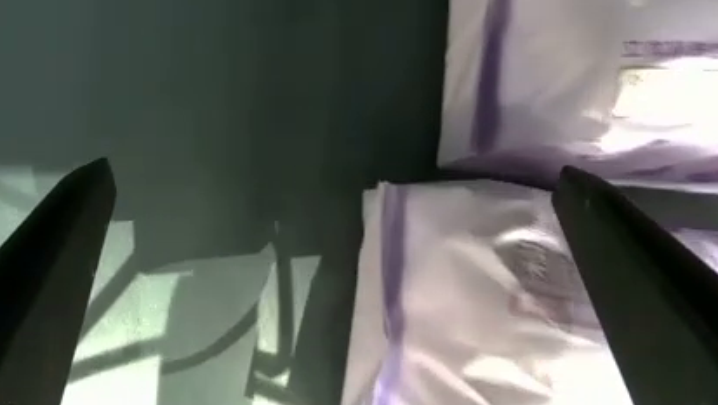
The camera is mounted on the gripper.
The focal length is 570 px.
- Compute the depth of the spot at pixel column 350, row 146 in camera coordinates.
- About 20.9 cm
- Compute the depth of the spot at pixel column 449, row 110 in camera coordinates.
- About 20.0 cm
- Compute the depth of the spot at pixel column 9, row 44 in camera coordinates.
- About 17.1 cm
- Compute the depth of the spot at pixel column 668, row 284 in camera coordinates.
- About 9.4 cm
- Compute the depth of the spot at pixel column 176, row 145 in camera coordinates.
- About 18.9 cm
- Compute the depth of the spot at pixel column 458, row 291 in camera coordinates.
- About 13.4 cm
